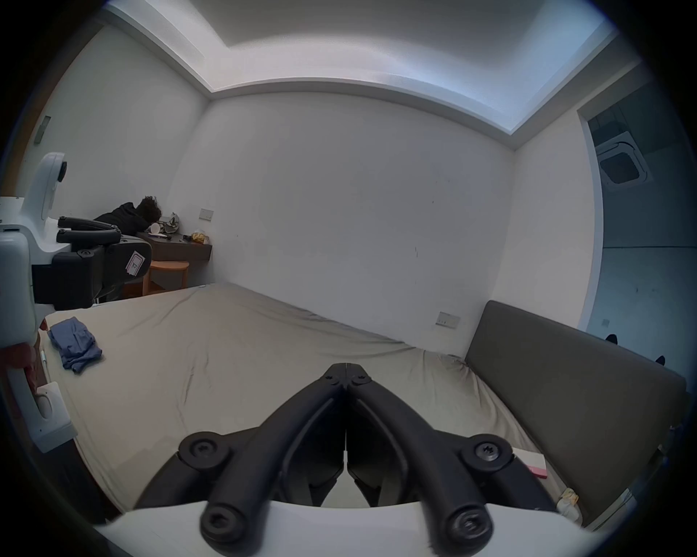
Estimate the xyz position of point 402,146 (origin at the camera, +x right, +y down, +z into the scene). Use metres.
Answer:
(0.407, -1.002, 1.320)

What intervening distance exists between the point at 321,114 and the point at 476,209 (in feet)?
4.780

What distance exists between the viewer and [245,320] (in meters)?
1.008

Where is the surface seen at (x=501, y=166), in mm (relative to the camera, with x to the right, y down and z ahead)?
(1269, -937, 1237)

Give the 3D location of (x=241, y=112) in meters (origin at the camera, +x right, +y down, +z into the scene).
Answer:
(-1.051, -1.639, 1.412)

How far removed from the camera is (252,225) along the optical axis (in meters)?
1.477

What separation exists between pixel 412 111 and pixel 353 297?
1597 mm

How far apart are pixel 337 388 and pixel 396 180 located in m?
1.514

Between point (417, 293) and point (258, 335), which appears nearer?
point (258, 335)

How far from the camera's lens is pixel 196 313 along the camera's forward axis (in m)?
0.845

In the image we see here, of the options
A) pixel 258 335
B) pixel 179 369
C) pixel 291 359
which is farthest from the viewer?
pixel 258 335

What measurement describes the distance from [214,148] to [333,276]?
5.661 ft

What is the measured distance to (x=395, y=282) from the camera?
1.401 metres

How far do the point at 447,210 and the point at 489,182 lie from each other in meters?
0.486

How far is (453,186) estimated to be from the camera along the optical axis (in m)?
1.305

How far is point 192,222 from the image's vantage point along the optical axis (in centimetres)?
154.3

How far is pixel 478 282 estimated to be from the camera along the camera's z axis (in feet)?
4.372

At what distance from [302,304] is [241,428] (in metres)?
1.110

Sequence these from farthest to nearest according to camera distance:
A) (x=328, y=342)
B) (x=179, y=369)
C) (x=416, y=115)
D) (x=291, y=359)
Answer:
(x=416, y=115) > (x=328, y=342) > (x=291, y=359) > (x=179, y=369)

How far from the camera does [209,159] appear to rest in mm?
1478

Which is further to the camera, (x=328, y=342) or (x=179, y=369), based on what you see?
(x=328, y=342)

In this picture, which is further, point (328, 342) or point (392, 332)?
point (392, 332)

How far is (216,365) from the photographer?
0.582 meters
